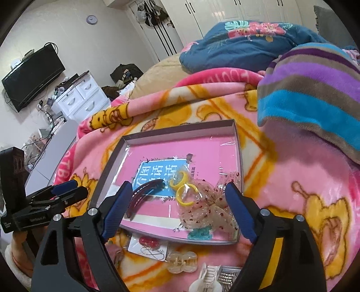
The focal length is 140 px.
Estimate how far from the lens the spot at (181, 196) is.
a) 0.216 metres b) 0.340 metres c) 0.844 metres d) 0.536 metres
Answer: a
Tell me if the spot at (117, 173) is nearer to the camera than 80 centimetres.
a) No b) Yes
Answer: b
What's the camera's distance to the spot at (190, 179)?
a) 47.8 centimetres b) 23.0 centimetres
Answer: b
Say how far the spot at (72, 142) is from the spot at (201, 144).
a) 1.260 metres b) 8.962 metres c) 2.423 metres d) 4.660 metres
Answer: a
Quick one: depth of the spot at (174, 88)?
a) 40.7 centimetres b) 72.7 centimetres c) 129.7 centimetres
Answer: a
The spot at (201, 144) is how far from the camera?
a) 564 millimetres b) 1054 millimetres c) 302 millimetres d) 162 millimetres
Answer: c
